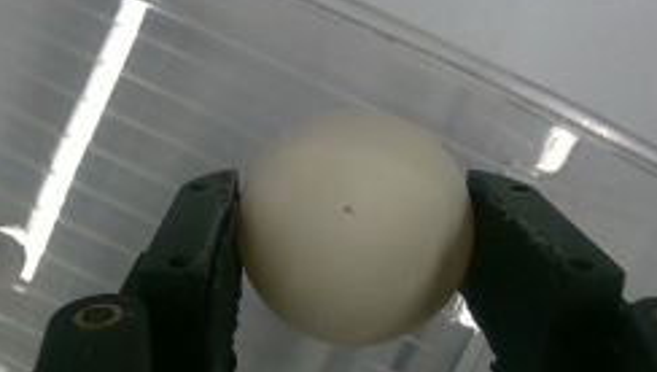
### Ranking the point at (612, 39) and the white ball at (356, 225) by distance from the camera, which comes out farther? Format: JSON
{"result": "point at (612, 39)"}

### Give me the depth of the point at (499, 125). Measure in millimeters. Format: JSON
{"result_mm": 145}

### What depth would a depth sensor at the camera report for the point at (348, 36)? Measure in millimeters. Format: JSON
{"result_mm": 142}

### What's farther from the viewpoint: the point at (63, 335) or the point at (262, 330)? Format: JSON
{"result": "point at (262, 330)"}

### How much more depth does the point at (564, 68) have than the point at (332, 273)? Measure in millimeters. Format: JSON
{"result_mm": 62}

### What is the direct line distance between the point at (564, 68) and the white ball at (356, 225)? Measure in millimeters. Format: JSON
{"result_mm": 89}

